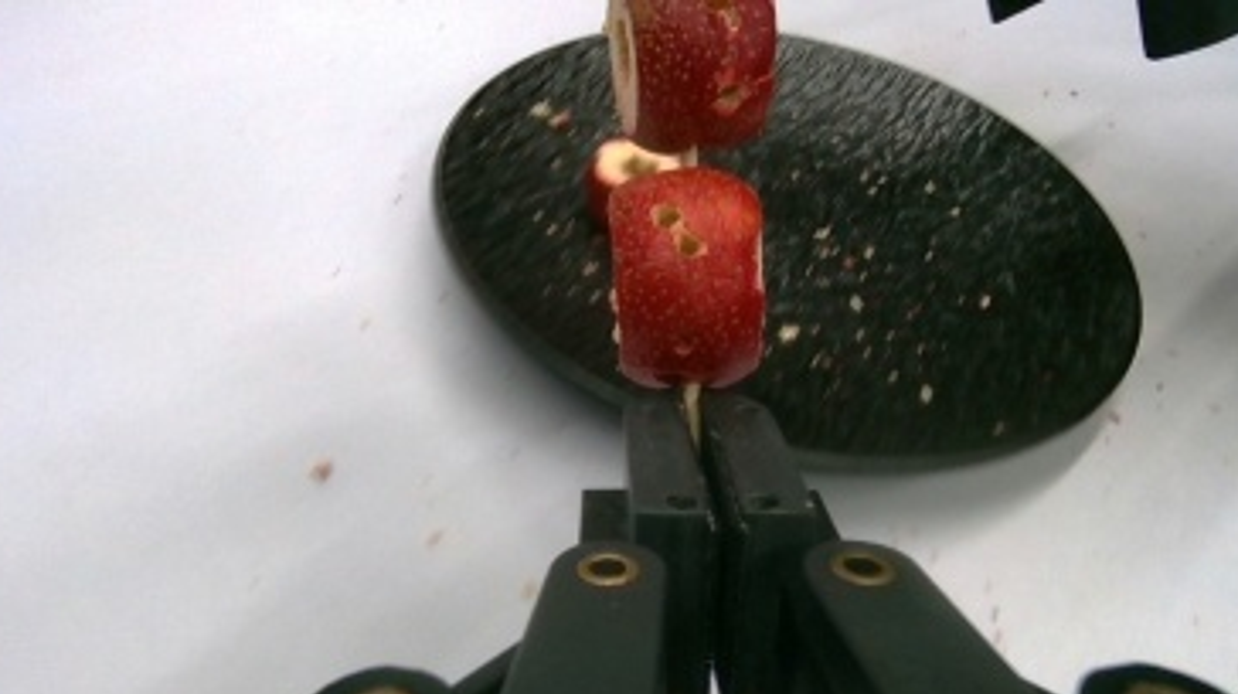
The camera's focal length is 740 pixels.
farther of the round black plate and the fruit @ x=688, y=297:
The round black plate
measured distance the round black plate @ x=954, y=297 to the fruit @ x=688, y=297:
0.166 meters
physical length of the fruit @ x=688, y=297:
0.024 meters
